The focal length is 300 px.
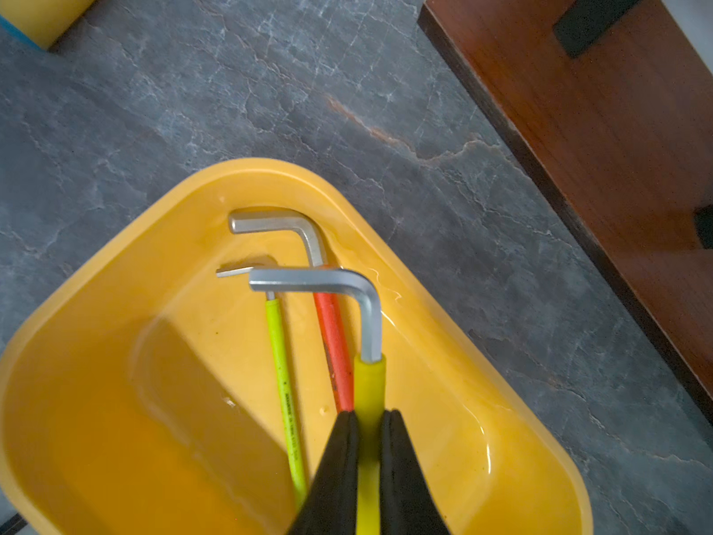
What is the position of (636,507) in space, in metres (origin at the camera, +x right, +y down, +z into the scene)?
(0.196, 0.156, 0.208)

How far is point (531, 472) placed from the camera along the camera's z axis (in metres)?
0.167

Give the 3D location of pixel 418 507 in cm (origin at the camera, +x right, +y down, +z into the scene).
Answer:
(1.3, 4.6, 6.2)

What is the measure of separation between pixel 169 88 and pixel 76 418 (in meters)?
0.171

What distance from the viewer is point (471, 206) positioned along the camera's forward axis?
20.0 centimetres

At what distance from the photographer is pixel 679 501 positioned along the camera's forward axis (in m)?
0.211

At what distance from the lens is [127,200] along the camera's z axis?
17.9cm

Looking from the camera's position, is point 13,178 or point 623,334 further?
point 623,334

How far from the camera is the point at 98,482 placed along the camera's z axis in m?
0.135

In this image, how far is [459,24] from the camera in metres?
0.187

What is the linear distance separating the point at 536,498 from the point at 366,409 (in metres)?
0.146

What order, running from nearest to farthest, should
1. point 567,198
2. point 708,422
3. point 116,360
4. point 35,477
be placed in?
point 35,477 < point 116,360 < point 567,198 < point 708,422

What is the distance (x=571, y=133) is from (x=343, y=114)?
0.150m

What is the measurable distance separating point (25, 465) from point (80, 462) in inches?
0.77

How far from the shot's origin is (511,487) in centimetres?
17.8

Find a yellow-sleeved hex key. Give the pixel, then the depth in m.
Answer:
[370, 384], 0.084 m

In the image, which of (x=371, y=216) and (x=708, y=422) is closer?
(x=371, y=216)

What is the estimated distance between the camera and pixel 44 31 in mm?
163
